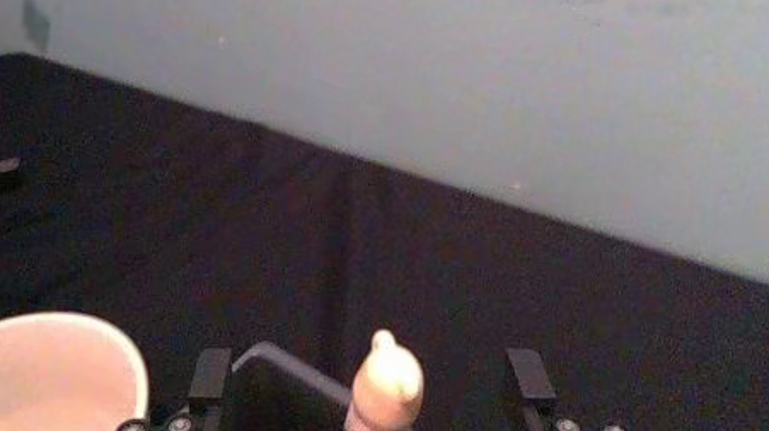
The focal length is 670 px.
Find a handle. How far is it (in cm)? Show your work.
Pixel: (375, 430)
Endpoints: (346, 414), (413, 428)
Span in pixels = √((413 - 346)² + (428 - 414)²) = 68 px
Real span ≈ 1.7 cm
Distance from the camera = focal length · real span / span in pixels = 670 · 1.7 / 68 = 16.8 cm
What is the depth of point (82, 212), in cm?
53.2
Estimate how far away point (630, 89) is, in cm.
39.0
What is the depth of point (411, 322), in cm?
40.2
